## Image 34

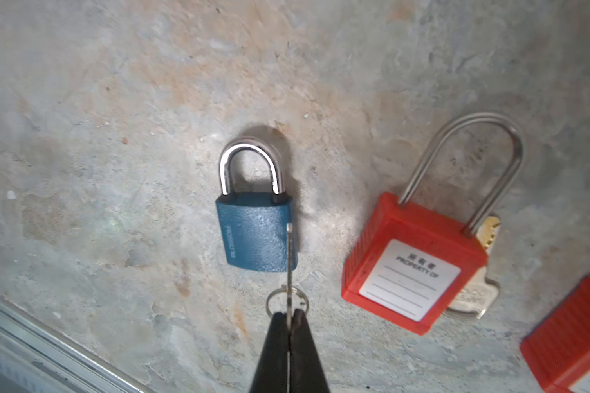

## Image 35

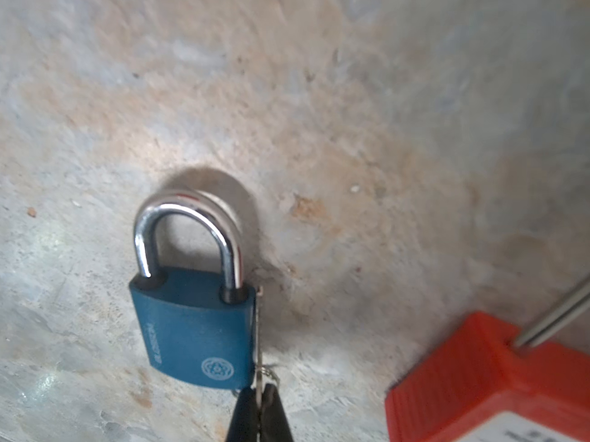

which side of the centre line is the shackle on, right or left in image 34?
right
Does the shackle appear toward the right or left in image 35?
left
